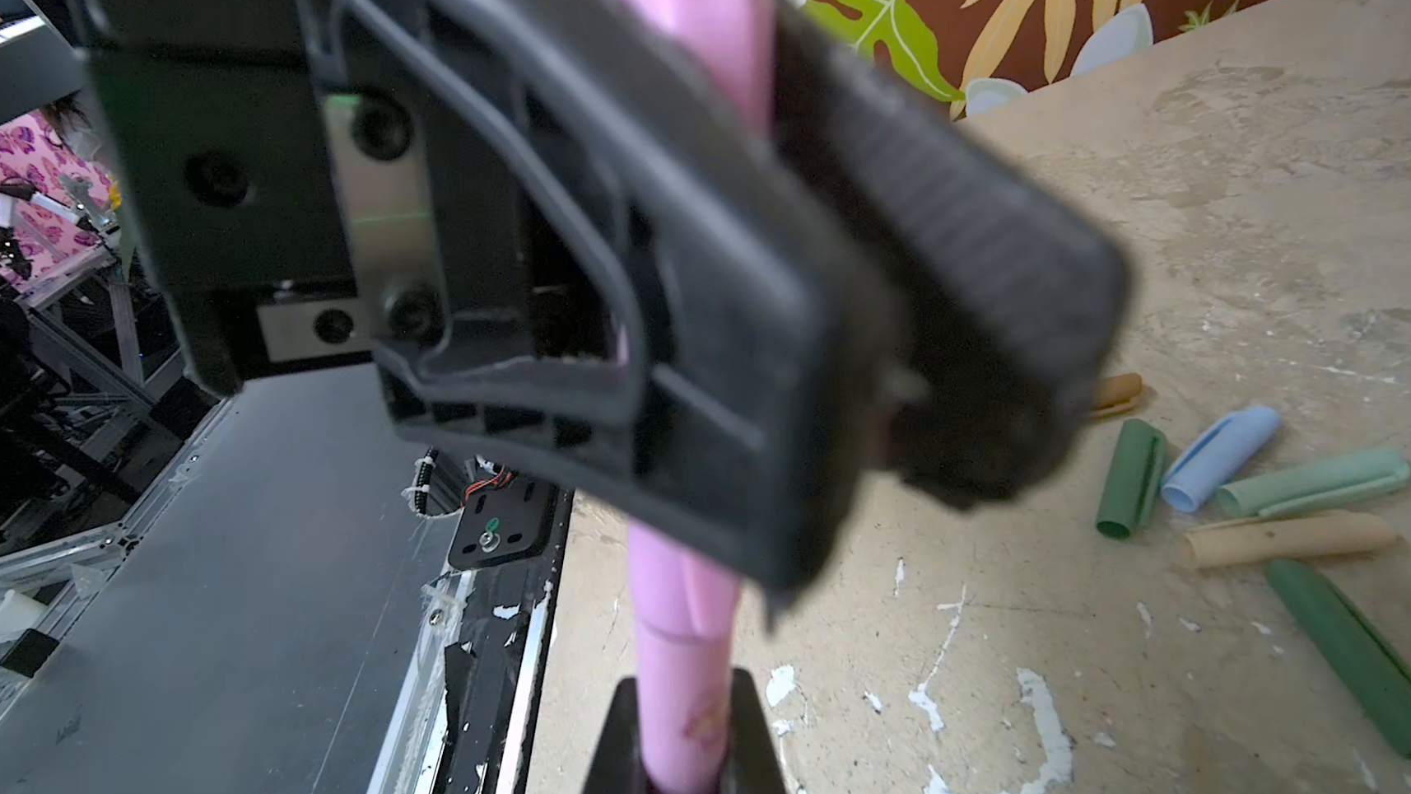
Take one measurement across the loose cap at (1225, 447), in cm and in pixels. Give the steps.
Physical size ≈ 6.0 cm
Opposite edges: (1168, 503), (1268, 407)
Apparent size = √((1268 − 1168)² + (503 − 407)²) = 139 px
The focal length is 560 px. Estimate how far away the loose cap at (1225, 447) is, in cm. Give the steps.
Depth = focal length × physical size ÷ apparent size = 560 × 6.0 ÷ 139 = 24.2 cm
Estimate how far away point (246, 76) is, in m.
0.07
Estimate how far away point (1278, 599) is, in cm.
20.1
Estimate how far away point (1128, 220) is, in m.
0.35
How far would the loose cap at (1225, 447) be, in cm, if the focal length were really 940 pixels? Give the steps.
Depth = focal length × physical size ÷ apparent size = 940 × 6.0 ÷ 139 = 40.6 cm
